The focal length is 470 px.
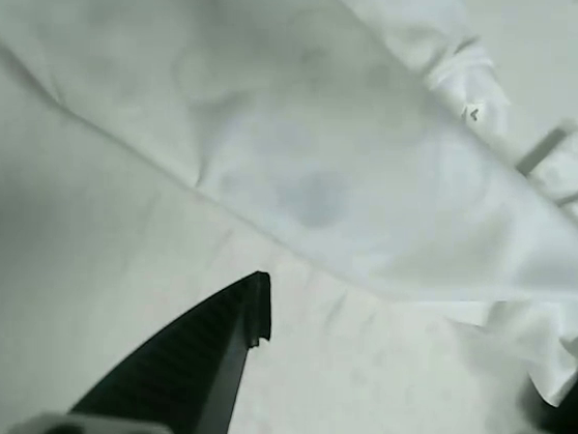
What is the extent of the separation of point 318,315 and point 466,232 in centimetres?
8.1

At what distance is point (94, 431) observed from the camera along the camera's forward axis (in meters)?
0.074

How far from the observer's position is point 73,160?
19.8cm

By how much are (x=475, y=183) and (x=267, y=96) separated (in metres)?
0.105

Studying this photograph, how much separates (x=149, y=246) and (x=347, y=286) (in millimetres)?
92

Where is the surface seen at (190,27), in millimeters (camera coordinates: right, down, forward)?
(-41, -79, 197)

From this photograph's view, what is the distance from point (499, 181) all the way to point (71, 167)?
192 mm

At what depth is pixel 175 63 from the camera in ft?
0.649

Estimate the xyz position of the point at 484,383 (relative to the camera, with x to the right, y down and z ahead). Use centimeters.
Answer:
(9.9, 8.5, 23.5)

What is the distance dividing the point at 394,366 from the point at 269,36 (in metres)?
0.164

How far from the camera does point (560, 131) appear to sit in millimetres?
224

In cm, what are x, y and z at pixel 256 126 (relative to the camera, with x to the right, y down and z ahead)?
(-1.4, -3.9, 20.5)

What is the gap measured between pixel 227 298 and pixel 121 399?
0.137ft

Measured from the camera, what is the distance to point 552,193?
0.227m

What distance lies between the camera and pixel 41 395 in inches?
8.22

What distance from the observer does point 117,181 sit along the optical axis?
201 mm

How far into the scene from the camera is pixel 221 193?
0.678 ft

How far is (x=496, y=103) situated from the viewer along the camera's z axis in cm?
21.7
